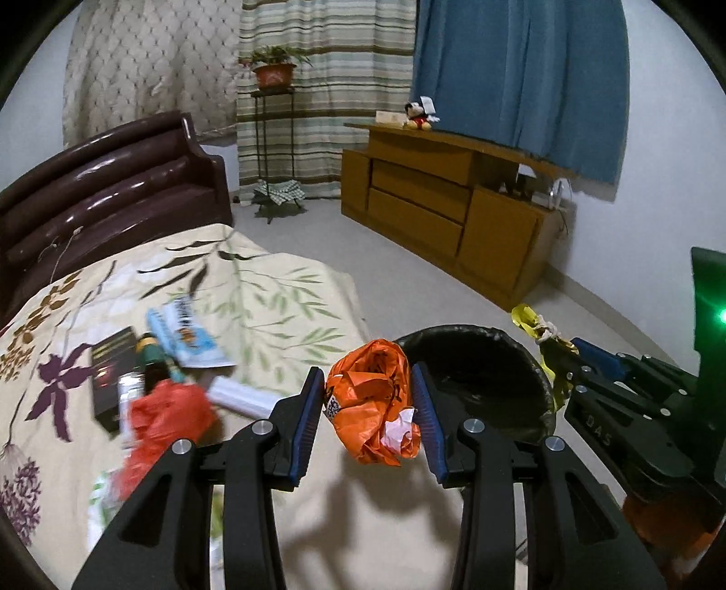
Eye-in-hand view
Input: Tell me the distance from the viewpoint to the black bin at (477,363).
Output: ~40.6 cm
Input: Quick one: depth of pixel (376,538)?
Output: ~11.2 cm
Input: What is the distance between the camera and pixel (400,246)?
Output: ~162.8 cm
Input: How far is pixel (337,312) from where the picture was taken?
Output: ~25.2 cm
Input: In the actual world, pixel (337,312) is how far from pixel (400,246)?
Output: ~143.8 cm
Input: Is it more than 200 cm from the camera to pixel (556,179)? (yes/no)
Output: no
